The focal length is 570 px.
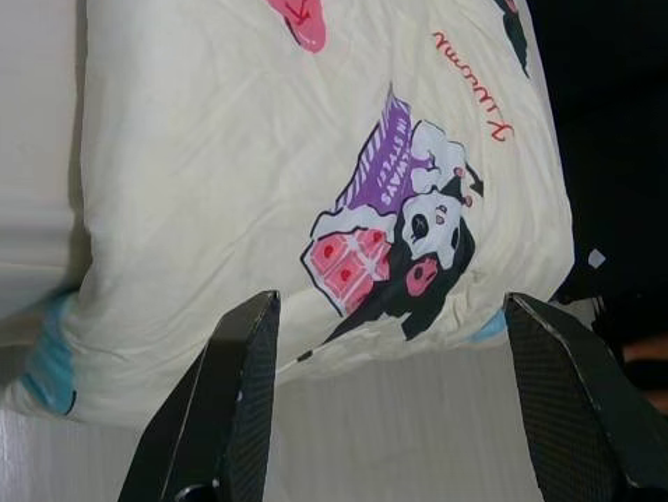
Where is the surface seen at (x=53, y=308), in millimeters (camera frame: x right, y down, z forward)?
(-160, 33, 331)

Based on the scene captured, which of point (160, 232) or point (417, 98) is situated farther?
point (417, 98)

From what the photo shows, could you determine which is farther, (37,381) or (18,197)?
(37,381)

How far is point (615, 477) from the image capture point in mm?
70

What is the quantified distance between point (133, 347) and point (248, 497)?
25.7cm

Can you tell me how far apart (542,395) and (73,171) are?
10.60 inches

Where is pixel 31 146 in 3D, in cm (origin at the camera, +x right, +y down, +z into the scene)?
(-14.8, -5.1, 28.2)

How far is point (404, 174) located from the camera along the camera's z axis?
18.49 inches

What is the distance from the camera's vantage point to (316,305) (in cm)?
40.8

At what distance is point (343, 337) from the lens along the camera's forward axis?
480mm

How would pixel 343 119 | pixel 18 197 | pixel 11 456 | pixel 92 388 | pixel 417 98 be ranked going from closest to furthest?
pixel 18 197 → pixel 92 388 → pixel 343 119 → pixel 417 98 → pixel 11 456

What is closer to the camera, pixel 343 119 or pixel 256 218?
pixel 256 218

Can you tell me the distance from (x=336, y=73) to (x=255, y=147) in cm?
11.2

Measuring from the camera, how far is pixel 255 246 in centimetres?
36.1

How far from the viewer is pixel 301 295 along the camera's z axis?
0.40 m

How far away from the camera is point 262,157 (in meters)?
0.36

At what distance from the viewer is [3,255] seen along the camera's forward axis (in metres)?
0.29

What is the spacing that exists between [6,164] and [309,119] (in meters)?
0.19

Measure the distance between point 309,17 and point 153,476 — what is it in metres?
0.40

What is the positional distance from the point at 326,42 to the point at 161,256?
0.707ft

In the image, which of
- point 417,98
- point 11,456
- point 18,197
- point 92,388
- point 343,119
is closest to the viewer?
point 18,197

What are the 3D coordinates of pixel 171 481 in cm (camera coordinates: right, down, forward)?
(-2.0, 2.8, 7.0)

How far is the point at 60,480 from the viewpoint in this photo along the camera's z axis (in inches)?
25.77
